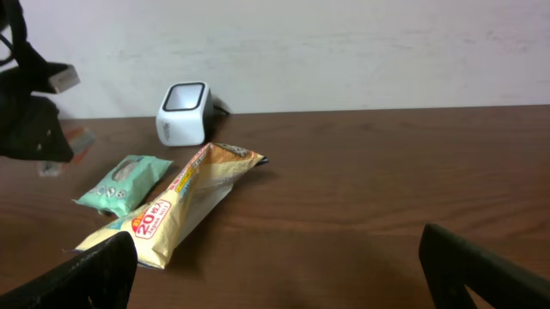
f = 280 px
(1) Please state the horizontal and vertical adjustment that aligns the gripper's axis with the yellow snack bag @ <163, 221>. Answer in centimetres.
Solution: 9.8 centimetres left, 8.8 centimetres down
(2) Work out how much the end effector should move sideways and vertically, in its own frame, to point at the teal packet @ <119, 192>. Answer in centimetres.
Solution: 20.0 centimetres left, 12.4 centimetres down
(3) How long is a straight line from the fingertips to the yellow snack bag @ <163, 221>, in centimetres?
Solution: About 18.3 centimetres
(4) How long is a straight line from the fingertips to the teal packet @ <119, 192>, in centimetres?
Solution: About 33.0 centimetres
